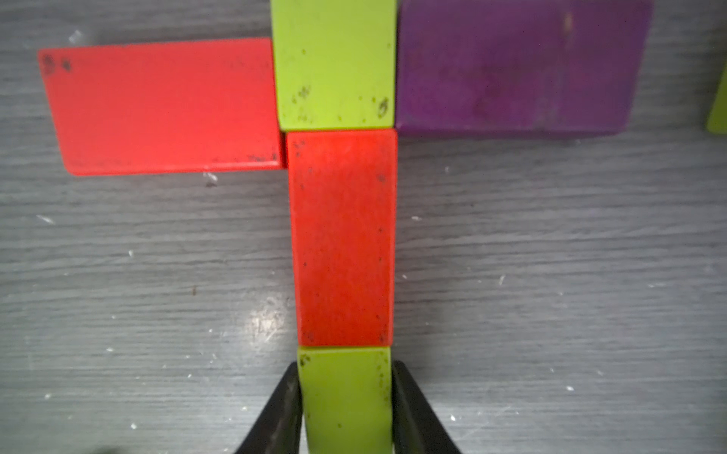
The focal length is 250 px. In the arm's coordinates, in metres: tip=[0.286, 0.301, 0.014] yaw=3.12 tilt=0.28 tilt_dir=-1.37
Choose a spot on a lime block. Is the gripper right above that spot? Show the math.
Lime block: pixel (343, 377)
Going straight down, the gripper lands at: (351, 373)
Error right in the picture ~ -0.001 m
Error up in the picture ~ 0.014 m
Picture right, in the arm's axes = (cos(yaw), sin(yaw)) = (cos(3.12), sin(3.12)) = (-1.000, 0.022)
Picture up, in the arm's axes = (-sin(yaw), cos(yaw)) = (-0.022, -1.000)
Move = error right * picture right + error up * picture up = -0.001 * (-1.000, 0.022) + 0.014 * (-0.022, -1.000) = (0.001, -0.014) m
Target = tip + move = (0.286, 0.301) + (0.001, -0.014) = (0.287, 0.287) m
Length of the move = sqrt(0.001**2 + (-0.014)**2) = 0.014 m
Lined up (within 0.02 m)? 0.014 < 0.02, so yes
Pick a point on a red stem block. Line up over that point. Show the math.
Red stem block: pixel (341, 236)
Going straight down, the gripper lands at: (351, 373)
Error right in the picture ~ -0.002 m
Error up in the picture ~ 0.053 m
Picture right, in the arm's axes = (cos(yaw), sin(yaw)) = (cos(3.12), sin(3.12)) = (-1.000, 0.022)
Picture up, in the arm's axes = (-sin(yaw), cos(yaw)) = (-0.022, -1.000)
Move = error right * picture right + error up * picture up = -0.002 * (-1.000, 0.022) + 0.053 * (-0.022, -1.000) = (0.001, -0.053) m
Target = tip + move = (0.286, 0.301) + (0.001, -0.053) = (0.287, 0.248) m
Length of the move = sqrt(0.001**2 + (-0.053)**2) = 0.053 m
Lined up before the move (within 0.02 m)? 0.053 >= 0.02, so no
